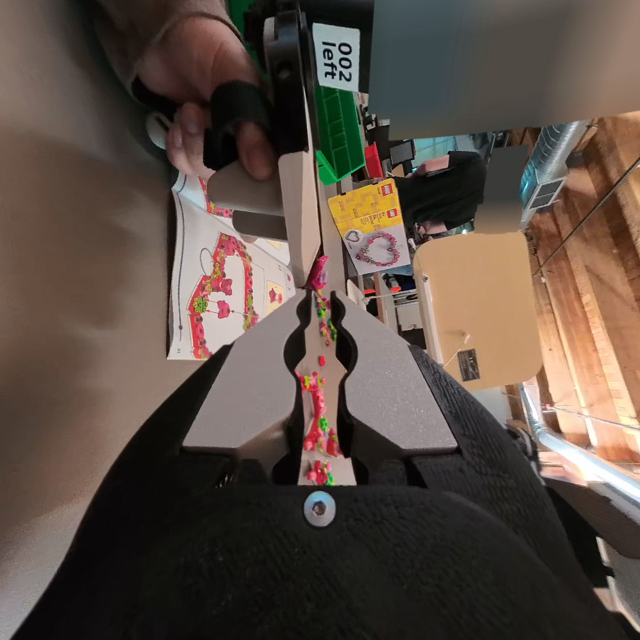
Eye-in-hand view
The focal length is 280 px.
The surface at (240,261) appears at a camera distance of 0.255 meters.
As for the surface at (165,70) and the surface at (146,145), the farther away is the surface at (146,145).
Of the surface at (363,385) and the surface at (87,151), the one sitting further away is the surface at (87,151).
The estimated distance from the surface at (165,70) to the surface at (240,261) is 0.133 meters.
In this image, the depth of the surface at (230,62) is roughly 0.144 meters.
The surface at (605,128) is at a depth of 2.986 meters.
